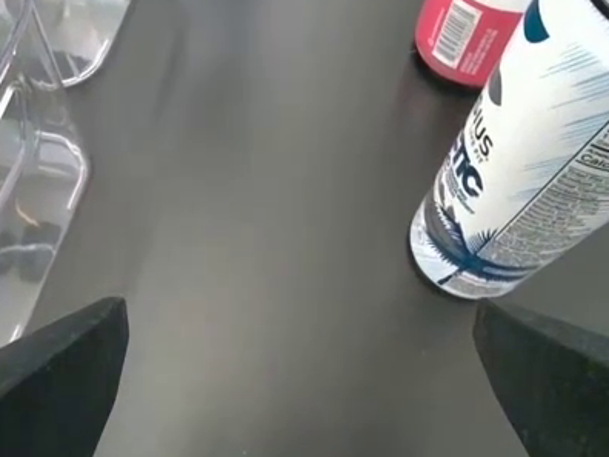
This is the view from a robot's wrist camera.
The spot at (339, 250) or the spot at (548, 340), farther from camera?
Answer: spot at (339, 250)
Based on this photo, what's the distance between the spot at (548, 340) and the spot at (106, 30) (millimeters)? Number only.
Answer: 285
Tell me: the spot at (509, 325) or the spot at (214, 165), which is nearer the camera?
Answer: spot at (509, 325)
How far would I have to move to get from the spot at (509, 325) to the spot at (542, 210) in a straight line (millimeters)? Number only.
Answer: 73
